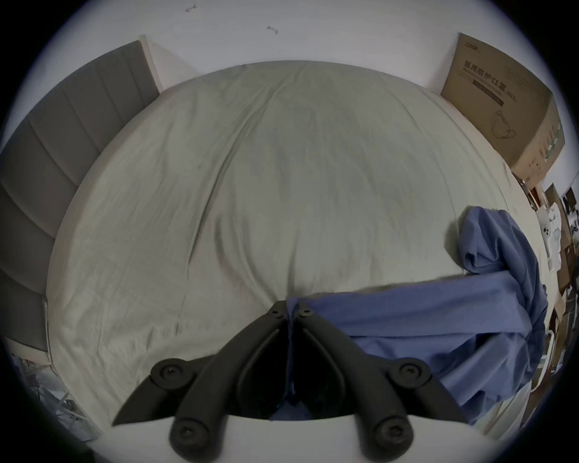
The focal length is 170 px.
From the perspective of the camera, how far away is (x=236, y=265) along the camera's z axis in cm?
11.8

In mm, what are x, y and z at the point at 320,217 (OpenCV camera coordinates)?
(24, -12, 134)

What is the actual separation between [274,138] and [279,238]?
12.7 centimetres

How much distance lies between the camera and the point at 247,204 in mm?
141

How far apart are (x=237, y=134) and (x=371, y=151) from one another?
0.543 feet

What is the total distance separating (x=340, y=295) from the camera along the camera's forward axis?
0.110 meters

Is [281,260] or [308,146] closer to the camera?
[281,260]

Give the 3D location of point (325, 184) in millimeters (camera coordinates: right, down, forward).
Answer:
(32, -43, 148)

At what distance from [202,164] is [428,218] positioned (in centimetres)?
24.5

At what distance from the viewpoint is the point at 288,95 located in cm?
24.8

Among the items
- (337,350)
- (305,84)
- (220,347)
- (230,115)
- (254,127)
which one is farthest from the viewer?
(305,84)

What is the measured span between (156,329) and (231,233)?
0.103 m

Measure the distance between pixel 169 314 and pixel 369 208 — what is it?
18.5 cm

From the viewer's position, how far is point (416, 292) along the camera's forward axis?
109 mm

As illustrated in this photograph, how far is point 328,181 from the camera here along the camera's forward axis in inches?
5.89

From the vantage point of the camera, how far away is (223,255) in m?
0.121

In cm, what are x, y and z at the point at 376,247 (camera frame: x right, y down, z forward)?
(6.7, 1.2, 12.2)

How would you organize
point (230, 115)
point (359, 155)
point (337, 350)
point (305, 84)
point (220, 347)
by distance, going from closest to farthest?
point (337, 350)
point (220, 347)
point (359, 155)
point (230, 115)
point (305, 84)

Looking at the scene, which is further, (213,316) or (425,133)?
(425,133)

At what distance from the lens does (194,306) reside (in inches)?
4.10

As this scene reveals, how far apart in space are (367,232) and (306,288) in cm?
6.5

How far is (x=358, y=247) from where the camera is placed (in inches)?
4.82

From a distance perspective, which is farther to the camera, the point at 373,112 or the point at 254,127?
the point at 373,112
